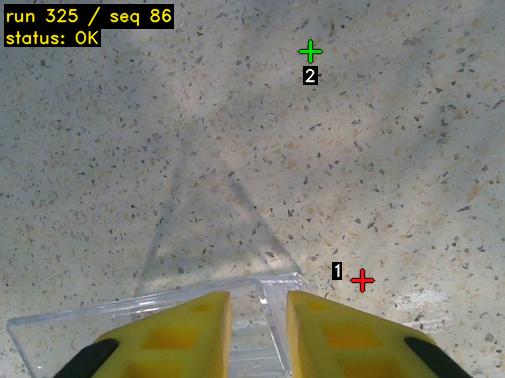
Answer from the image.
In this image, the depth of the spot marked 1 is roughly 14.1 centimetres.
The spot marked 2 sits 13.9 centimetres from the camera.
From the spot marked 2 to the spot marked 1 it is 10.7 centimetres.
